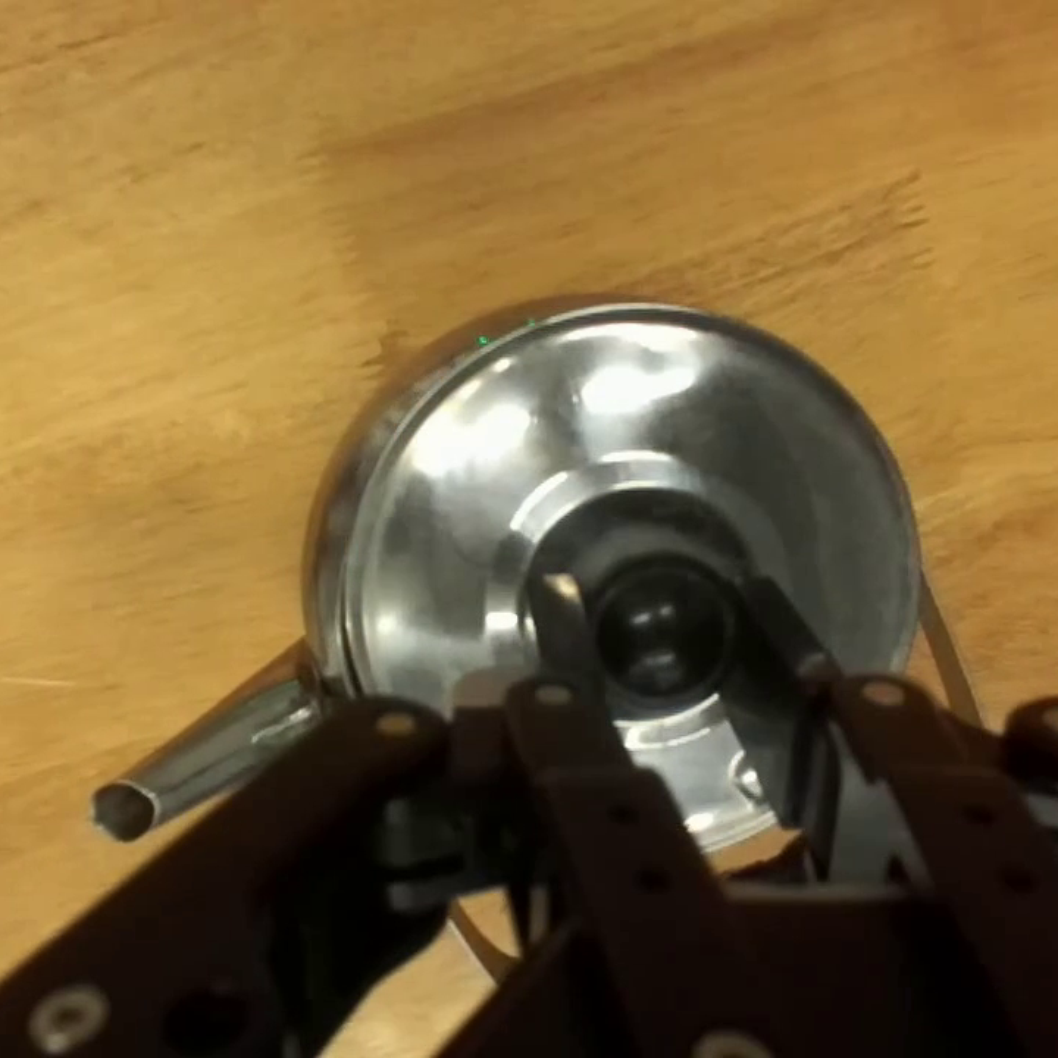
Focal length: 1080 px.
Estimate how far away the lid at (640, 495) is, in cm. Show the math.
True size ≈ 8.8 cm
Endpoints: (356, 516), (899, 476)
Size in pixels = sqrt((899 - 356)^2 + (516 - 476)^2) = 544 px
Distance = focal length * true size / size in pixels = 1080 * 8.8 / 544 = 17.5 cm
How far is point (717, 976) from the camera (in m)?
0.07
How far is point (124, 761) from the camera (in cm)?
27.4
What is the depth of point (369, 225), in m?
0.25
